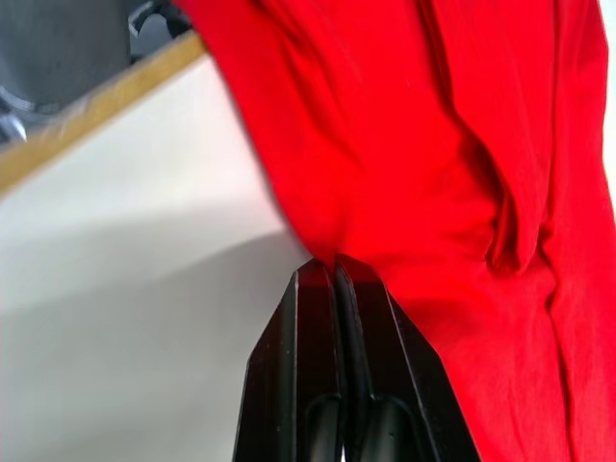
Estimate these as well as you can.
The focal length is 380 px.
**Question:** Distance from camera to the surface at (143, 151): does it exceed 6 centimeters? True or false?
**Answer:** true

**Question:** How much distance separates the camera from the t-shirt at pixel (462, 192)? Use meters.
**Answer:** That's 0.12 meters.

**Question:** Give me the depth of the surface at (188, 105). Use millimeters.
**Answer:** The camera is 87 millimeters from the surface at (188, 105).

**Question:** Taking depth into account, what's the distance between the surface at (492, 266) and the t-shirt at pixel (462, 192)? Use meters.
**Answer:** Approximately 0.03 meters.

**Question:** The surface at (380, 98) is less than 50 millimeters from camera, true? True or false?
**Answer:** false

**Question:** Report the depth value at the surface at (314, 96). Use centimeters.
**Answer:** That's 10 centimeters.

